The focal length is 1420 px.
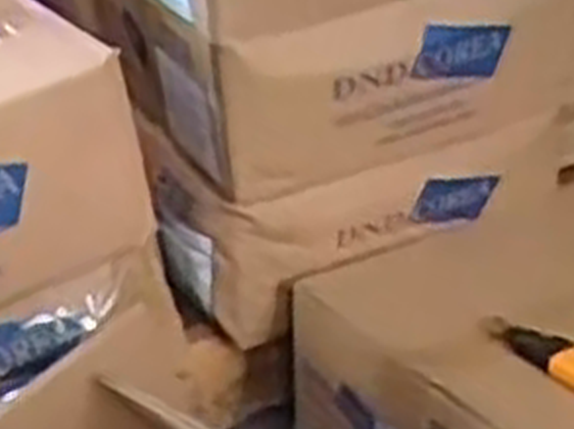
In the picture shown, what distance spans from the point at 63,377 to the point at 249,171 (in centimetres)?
27.4

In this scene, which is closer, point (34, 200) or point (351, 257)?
point (34, 200)

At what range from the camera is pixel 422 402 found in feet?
3.153

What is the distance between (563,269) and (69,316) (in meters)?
0.463

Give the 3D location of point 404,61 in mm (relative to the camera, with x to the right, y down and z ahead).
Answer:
(89, -116, 1074)

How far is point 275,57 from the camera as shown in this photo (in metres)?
1.030

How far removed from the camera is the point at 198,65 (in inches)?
41.22

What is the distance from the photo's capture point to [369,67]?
1060 millimetres

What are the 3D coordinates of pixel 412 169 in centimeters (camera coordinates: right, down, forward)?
(9.9, -3.6, 112.0)

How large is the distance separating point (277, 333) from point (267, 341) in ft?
0.050

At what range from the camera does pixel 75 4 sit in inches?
51.76

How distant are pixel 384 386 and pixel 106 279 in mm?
214

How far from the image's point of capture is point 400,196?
44.31 inches

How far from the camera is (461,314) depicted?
3.822 feet

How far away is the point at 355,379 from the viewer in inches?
40.38

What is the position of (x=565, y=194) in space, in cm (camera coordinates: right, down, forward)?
(24.6, -1.8, 126.1)

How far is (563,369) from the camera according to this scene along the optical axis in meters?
0.981

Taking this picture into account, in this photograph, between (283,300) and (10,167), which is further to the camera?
(283,300)

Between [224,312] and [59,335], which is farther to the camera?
[224,312]

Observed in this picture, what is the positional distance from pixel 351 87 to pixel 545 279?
286 millimetres

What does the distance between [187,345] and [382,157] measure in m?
0.216
